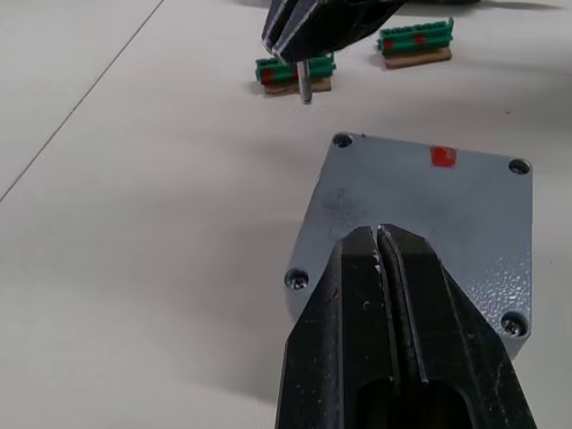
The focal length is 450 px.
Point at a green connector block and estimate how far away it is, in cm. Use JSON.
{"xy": [431, 35], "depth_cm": 29.0}
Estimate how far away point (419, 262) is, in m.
0.073
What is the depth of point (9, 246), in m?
0.227
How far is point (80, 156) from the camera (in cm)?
26.3
